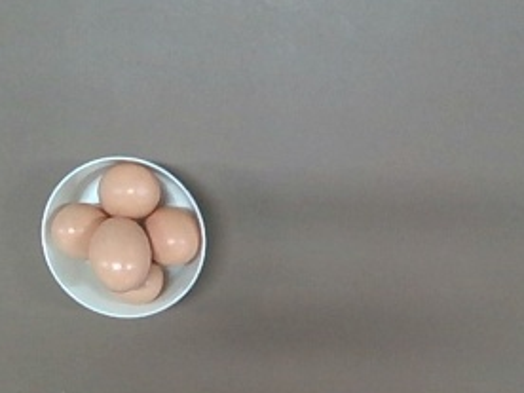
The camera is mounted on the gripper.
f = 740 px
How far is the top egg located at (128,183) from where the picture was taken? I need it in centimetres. Approximately 51.8 centimetres.
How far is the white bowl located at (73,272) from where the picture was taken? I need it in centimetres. Approximately 54.7 centimetres.
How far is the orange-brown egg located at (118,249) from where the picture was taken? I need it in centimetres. Approximately 51.1 centimetres.
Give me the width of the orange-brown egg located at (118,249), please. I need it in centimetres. I'd put it at 4.1 centimetres.
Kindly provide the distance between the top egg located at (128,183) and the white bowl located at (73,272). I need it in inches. roughly 3.3 inches
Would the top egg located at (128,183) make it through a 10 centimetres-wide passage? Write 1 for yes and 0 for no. 1
